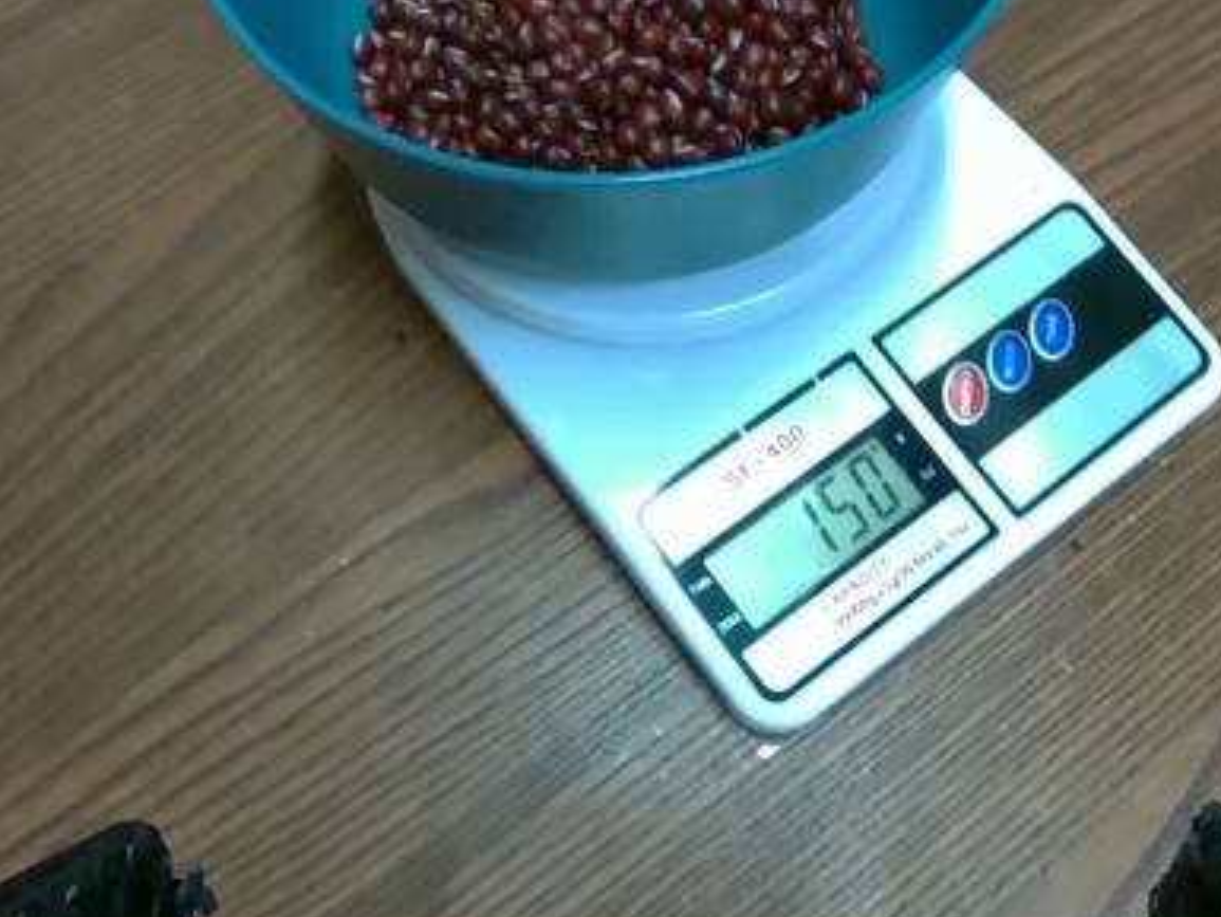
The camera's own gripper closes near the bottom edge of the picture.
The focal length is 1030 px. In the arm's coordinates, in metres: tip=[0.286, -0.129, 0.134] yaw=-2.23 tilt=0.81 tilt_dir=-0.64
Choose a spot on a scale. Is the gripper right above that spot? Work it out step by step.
Scale: pixel (889, 487)
Where the gripper would land: (690, 895)
Offset right in the picture: about 0.046 m
Offset up in the picture: about 0.090 m
Picture right, in the arm's axes = (cos(yaw), sin(yaw)) = (cos(-2.23), sin(-2.23)) = (-0.612, -0.790)
Picture up, in the arm's axes = (-sin(yaw), cos(yaw)) = (0.790, -0.612)
Move = offset right * picture right + offset up * picture up = 0.046 * (-0.612, -0.790) + 0.090 * (0.790, -0.612) = (0.043, -0.091) m
Goal = tip + move = (0.286, -0.129) + (0.043, -0.091) = (0.329, -0.220) m
Length of the move = sqrt(0.043^2 + (-0.091)^2) = 0.101 m
Lined up (within 0.02 m)? 0.101 >= 0.02, so no
